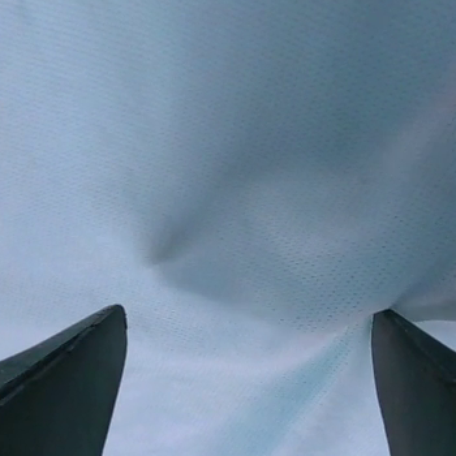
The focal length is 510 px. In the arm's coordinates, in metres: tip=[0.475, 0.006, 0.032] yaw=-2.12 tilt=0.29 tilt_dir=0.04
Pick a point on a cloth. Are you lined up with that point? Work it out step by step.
Cloth: pixel (258, 146)
Going straight down, the gripper lands at: (253, 290)
Error right in the image: about 0.002 m
Error up in the image: about 0.048 m
Image right, in the arm's axes = (cos(yaw), sin(yaw)) = (cos(-2.12), sin(-2.12)) = (-0.522, -0.853)
Image up, in the arm's axes = (-sin(yaw), cos(yaw)) = (0.853, -0.522)
Move = error right * image right + error up * image up = 0.002 * (-0.522, -0.853) + 0.048 * (0.853, -0.522) = (0.040, -0.027) m
New position = tip + move = (0.475, 0.006) + (0.040, -0.027) = (0.515, -0.021) m
Distance to move = sqrt(0.040^2 + (-0.027)^2) = 0.048 m
Lined up (within 0.02 m)? 0.048 >= 0.02, so no
